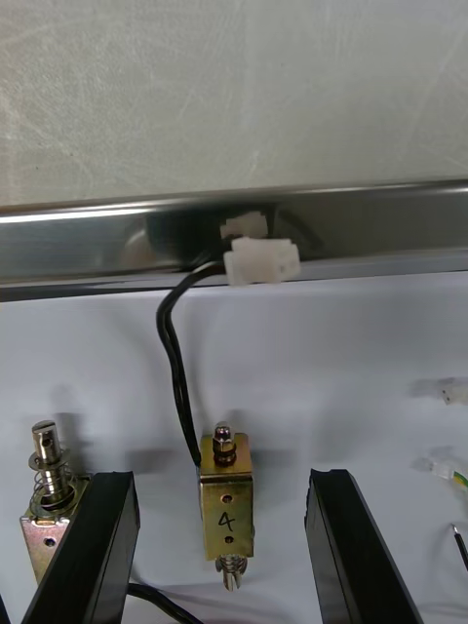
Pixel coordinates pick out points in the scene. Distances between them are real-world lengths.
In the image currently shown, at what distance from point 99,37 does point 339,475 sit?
11.4 centimetres

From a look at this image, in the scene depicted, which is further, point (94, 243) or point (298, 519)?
point (298, 519)

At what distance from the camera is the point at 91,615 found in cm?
6.6

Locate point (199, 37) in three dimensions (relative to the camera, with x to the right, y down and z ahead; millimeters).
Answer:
(-5, -55, 78)

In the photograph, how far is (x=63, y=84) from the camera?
80 mm

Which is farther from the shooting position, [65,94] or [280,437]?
[280,437]

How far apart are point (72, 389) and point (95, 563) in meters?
0.04

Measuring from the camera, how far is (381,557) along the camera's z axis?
2.94 inches

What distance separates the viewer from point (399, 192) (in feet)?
0.20

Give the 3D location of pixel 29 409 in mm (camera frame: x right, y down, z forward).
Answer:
(-52, 29, 102)

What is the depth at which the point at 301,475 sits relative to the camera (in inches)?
4.45

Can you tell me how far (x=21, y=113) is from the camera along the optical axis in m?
0.08

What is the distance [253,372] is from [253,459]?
0.093 feet

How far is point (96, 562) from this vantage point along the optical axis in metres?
0.07

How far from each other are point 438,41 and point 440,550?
0.484 ft

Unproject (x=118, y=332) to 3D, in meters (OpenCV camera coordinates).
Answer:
(-0.027, 0.008, 0.096)

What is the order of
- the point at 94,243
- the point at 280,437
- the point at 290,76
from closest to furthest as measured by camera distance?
the point at 94,243 < the point at 290,76 < the point at 280,437

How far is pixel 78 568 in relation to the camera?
0.07 m

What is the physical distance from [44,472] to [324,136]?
106 millimetres

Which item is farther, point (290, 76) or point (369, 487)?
point (369, 487)

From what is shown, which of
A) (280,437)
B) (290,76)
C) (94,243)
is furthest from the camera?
(280,437)

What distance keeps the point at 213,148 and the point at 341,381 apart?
6.8cm

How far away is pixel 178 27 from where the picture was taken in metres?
0.08
